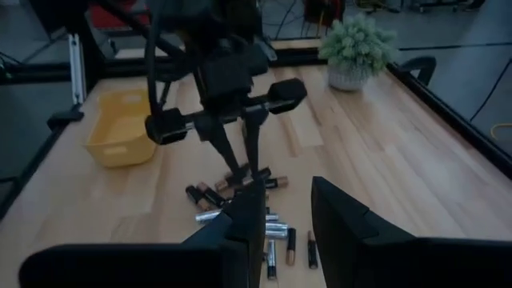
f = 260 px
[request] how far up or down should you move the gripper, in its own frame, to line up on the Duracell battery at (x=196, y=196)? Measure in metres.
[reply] 0.134 m down
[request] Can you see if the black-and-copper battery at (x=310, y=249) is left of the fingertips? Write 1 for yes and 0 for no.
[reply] 0
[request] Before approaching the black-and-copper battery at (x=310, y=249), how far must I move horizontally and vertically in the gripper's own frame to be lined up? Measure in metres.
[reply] 0.049 m right and 0.163 m down
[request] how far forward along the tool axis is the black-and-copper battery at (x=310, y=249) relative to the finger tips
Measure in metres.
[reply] 0.145 m
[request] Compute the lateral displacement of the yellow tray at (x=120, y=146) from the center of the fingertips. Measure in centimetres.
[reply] 21.1 cm left
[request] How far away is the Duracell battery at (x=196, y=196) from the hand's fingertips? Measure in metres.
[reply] 0.268 m
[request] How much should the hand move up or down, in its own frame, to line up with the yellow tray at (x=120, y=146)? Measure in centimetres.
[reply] 7.9 cm down
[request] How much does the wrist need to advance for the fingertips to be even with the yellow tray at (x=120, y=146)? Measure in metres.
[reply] 0.255 m
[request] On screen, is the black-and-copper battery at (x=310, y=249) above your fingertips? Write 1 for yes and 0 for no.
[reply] 0
